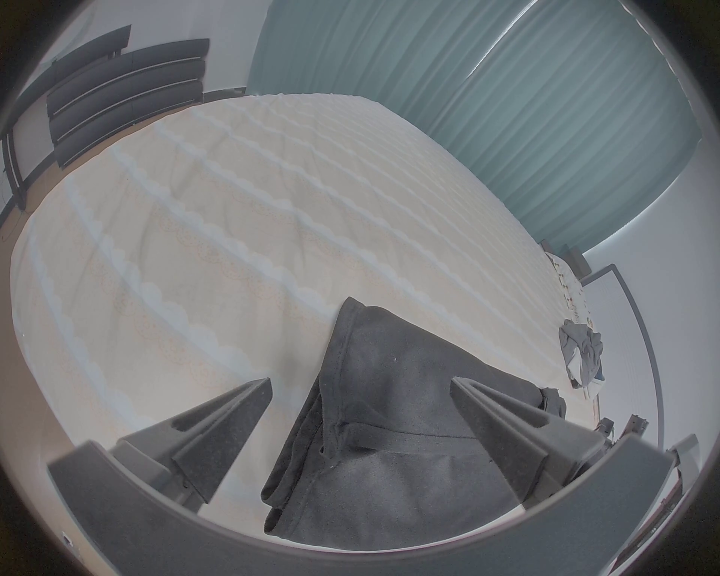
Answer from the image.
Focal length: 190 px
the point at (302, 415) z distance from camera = 120 millimetres
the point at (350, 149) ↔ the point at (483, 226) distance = 414 millimetres
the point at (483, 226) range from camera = 485 millimetres
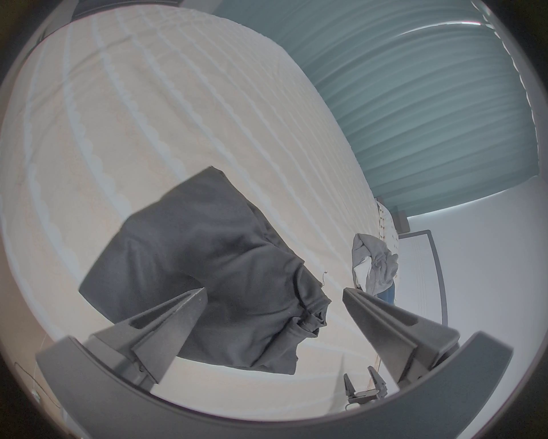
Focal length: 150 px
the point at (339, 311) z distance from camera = 338 millimetres
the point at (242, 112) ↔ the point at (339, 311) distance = 524 millimetres
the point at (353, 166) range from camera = 833 millimetres
